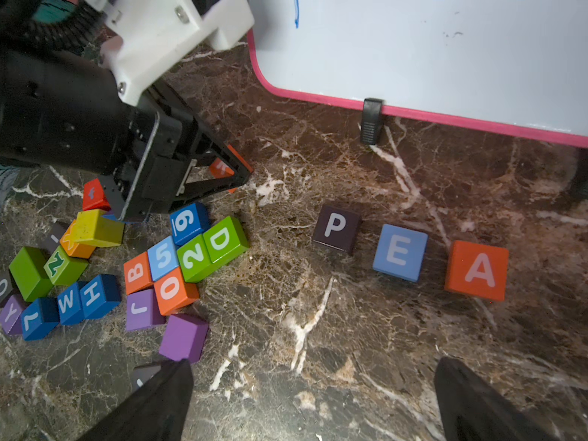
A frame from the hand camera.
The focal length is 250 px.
**Looking through the camera, which side of the purple block near 186,332 does the cube near 33,283 not sit on, left or right?**
right

**In the camera's view, would moving the gripper a little to the right bring it sideways nearer to the cube near 33,283?**
no

**Gust hitting the purple block near 186,332 on its outward-facing side: would it move right or left in the photo?**
right

